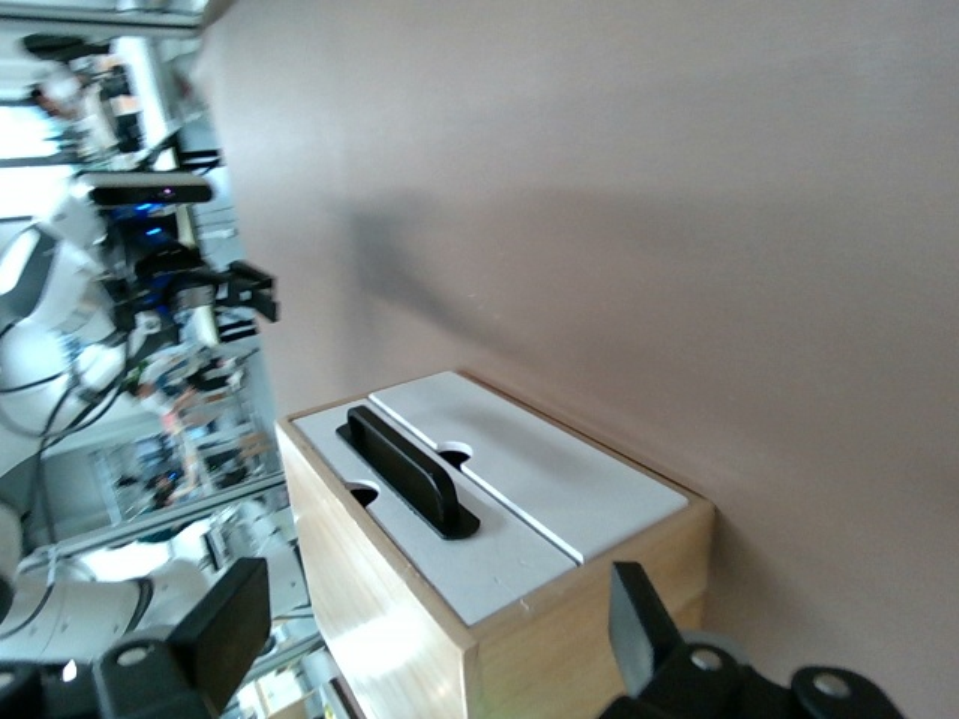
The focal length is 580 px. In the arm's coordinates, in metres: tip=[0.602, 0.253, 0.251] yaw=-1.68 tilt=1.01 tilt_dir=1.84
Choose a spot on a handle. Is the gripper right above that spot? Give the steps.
Handle: at (408, 472)
Spot straight below the gripper: (865, 357)
Gap right in the image ~ -0.206 m
Gap up in the image ~ -0.122 m
Image right, in the arm's axes = (cos(yaw), sin(yaw)) = (cos(-1.68), sin(-1.68)) = (-0.109, -0.994)
Image up, in the arm's axes = (-sin(yaw), cos(yaw)) = (0.994, -0.109)
Move = gap right * image right + gap up * image up = -0.206 * (-0.109, -0.994) + (-0.122) * (0.994, -0.109) = (-0.099, 0.218) m
New position = tip + move = (0.602, 0.253) + (-0.099, 0.218) = (0.503, 0.471) m
Distance to move = sqrt((-0.099)**2 + 0.218**2) = 0.239 m
Lined up (within 0.02 m)? 0.239 >= 0.02, so no
